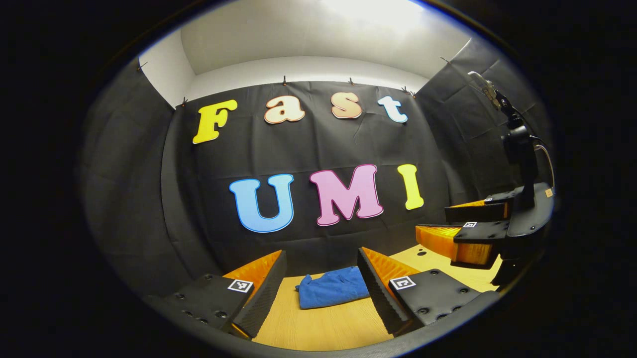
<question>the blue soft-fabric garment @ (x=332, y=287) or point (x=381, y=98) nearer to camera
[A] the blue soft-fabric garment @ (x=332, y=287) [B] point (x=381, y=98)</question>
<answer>[A]</answer>
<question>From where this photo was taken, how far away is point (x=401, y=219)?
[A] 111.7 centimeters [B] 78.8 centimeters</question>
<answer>[B]</answer>
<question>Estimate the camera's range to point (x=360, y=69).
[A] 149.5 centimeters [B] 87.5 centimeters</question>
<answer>[B]</answer>
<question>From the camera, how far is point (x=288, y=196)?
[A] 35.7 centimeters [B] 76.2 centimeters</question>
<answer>[B]</answer>
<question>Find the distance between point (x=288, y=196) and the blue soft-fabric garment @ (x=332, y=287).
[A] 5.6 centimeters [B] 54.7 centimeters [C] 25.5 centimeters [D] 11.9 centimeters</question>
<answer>[B]</answer>
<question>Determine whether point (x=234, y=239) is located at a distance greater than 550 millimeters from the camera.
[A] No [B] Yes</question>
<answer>[B]</answer>
